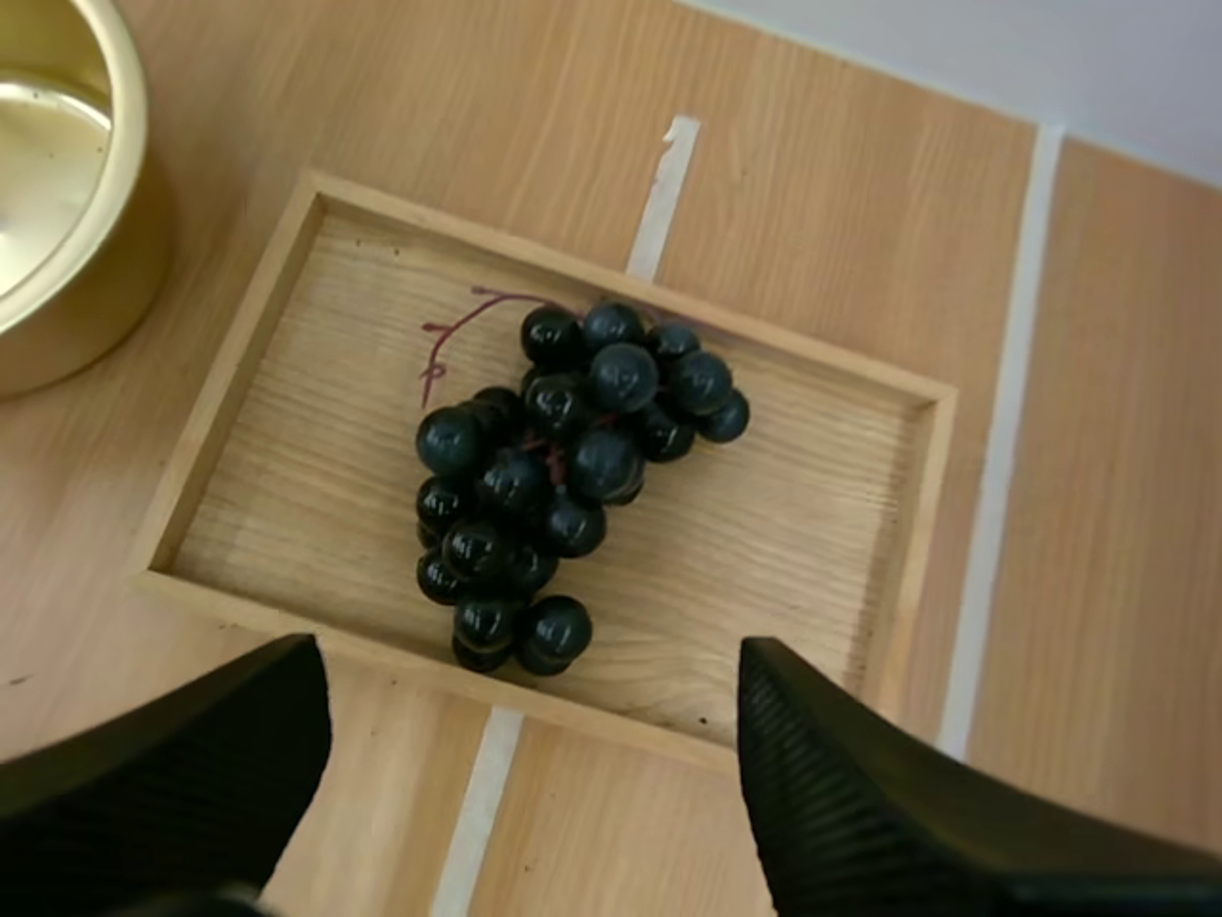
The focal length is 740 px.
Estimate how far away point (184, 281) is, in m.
0.28
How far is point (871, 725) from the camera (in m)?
0.08
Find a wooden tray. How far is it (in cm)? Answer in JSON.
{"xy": [787, 533], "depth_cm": 28.2}
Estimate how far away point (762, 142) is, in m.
0.33
